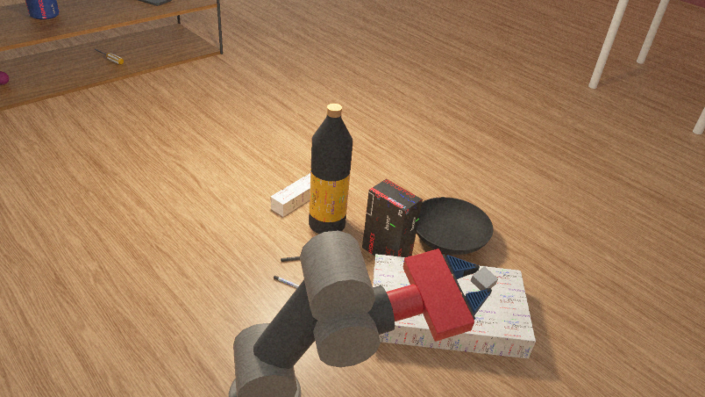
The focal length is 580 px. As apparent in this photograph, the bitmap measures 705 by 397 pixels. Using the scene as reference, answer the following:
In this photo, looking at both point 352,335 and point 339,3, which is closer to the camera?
point 352,335

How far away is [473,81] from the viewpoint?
80.17 inches

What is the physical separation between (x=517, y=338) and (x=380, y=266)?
11.92 inches

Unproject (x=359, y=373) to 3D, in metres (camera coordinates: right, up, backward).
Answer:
(0.012, -0.317, -1.047)

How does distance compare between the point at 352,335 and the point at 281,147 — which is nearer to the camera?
the point at 352,335

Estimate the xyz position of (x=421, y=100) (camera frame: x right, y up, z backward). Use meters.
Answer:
(0.226, 0.321, -1.892)

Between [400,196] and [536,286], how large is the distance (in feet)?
1.20

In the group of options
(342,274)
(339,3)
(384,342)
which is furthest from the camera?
(339,3)

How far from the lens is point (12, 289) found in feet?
3.74

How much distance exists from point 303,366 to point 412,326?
0.697 ft

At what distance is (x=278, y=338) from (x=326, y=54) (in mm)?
1465

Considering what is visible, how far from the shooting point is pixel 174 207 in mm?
1372

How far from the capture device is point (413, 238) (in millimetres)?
1255

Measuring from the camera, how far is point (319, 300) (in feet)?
2.56

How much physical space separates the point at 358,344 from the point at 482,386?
0.34 metres

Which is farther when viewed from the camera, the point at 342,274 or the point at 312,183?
the point at 312,183

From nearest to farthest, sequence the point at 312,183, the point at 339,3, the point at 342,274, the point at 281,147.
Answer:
the point at 342,274
the point at 312,183
the point at 281,147
the point at 339,3

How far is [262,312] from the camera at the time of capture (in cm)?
114.3

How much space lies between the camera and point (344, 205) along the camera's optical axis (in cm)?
130.5

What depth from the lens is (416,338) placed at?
3.581 ft

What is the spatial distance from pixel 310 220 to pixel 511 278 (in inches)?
18.27

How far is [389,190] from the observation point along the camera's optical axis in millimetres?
1211

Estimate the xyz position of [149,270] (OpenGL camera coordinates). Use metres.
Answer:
(-0.422, -0.151, -1.207)
